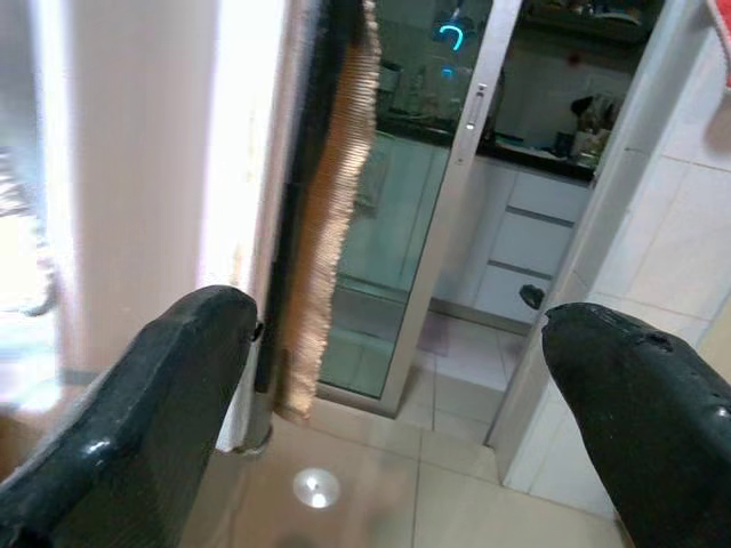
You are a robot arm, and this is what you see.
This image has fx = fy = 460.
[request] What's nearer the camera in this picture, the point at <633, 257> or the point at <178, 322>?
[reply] The point at <178, 322>, it seems.
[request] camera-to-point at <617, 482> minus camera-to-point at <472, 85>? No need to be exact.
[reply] Depth difference is -88 cm.
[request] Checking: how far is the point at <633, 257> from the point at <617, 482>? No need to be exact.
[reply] Roughly 94 cm in a straight line.
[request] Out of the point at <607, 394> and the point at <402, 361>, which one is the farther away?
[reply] The point at <402, 361>, it's more distant.
